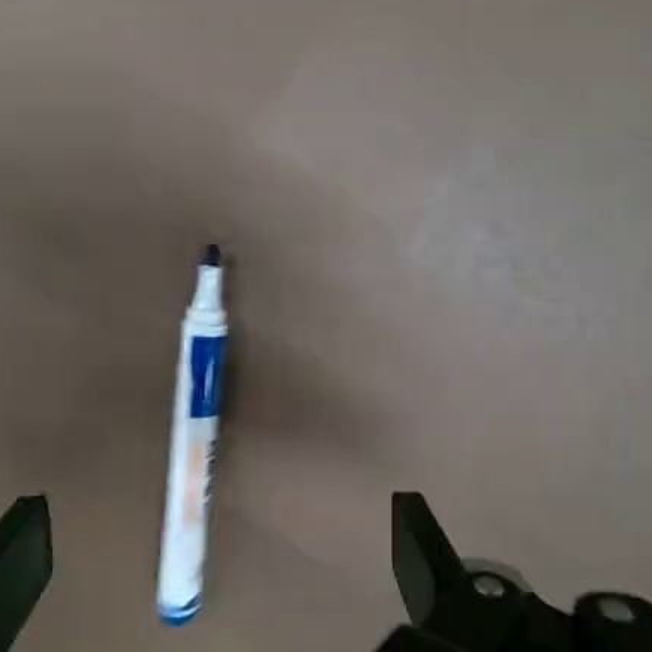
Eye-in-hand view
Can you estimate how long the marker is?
Probably 13.6 centimetres.
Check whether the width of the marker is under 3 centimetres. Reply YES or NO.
YES
